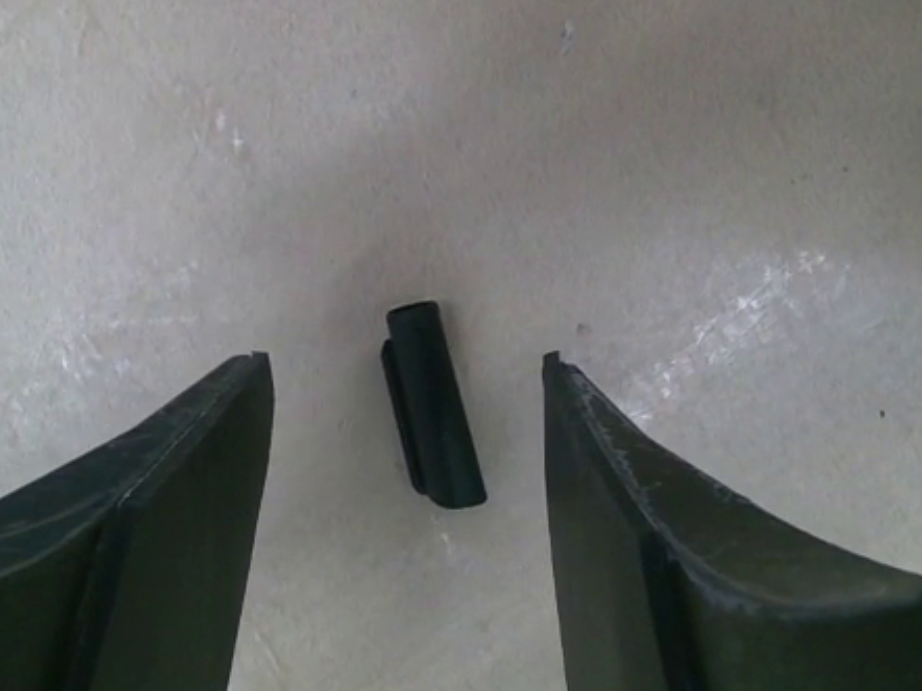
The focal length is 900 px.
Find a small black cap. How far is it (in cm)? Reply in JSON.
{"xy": [432, 401], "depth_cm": 18.1}
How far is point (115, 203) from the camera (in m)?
0.182
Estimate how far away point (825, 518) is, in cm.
19.6
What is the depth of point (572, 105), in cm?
18.8
